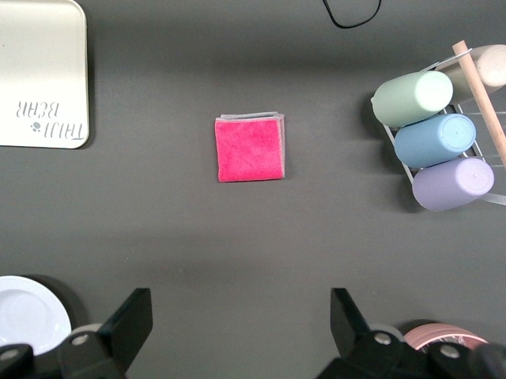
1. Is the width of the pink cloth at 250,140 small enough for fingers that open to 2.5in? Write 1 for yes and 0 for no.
0
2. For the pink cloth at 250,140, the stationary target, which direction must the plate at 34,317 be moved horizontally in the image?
Right
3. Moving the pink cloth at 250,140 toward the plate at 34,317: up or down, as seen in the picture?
Down
